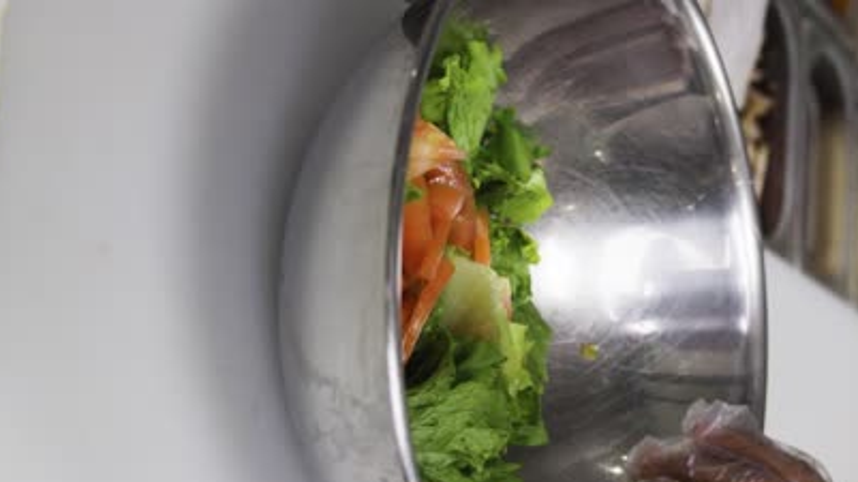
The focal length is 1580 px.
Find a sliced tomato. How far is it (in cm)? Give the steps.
Location: (424, 307)
Edge pixels: (405, 360), (448, 260)
Size in pixels = √((448 − 405)² + (360 − 260)²) = 109 px
Real size ≈ 5.0 cm
Depth = focal length × real size ÷ size in pixels = 1580 × 5.0 ÷ 109 = 72.5 cm
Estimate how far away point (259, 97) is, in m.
0.73
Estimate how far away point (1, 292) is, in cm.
64.0
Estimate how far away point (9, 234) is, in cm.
64.3
